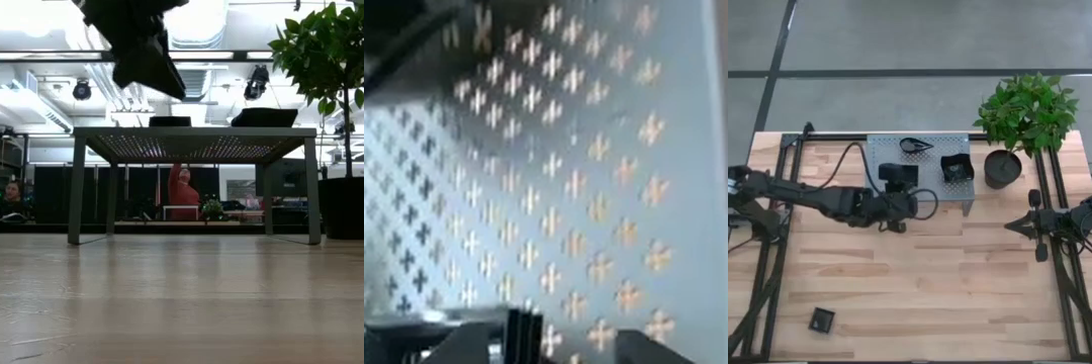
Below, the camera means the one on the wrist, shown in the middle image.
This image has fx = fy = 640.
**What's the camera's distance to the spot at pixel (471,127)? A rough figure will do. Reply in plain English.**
The camera sees the spot at pixel (471,127) at a depth of 21 centimetres.

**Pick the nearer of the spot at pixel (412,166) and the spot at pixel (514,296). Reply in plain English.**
Comparing how far the spot at pixel (412,166) and the spot at pixel (514,296) are from the camera, the nearer is the spot at pixel (514,296).

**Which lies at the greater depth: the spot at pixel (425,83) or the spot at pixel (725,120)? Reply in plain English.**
Between the spot at pixel (725,120) and the spot at pixel (425,83), the one that lies farther from the camera is the spot at pixel (425,83).

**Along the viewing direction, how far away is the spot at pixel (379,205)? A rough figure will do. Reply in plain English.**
The spot at pixel (379,205) appears at a camera distance of 24 centimetres.

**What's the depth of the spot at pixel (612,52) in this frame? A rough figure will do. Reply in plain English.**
The estimated depth of the spot at pixel (612,52) from the camera is 18 centimetres.

